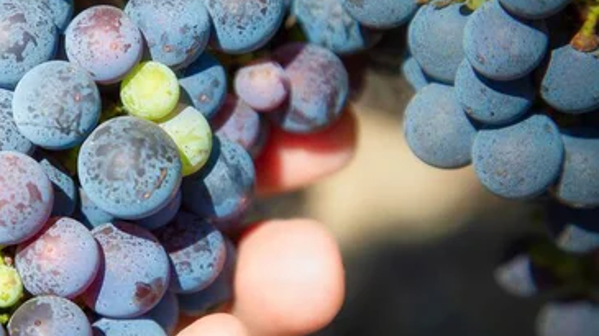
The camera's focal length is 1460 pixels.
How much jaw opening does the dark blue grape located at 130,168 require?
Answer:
0.015 meters.
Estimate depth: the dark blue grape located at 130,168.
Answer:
0.203 meters.
